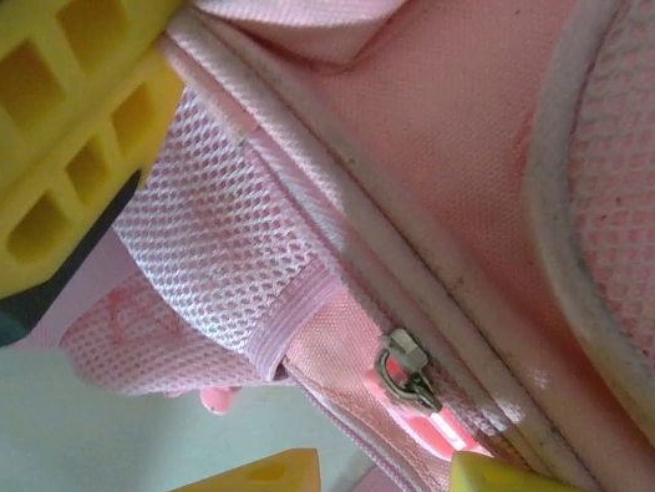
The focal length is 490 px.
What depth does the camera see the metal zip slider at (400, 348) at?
8.8 cm

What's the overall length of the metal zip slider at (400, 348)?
1.7 cm

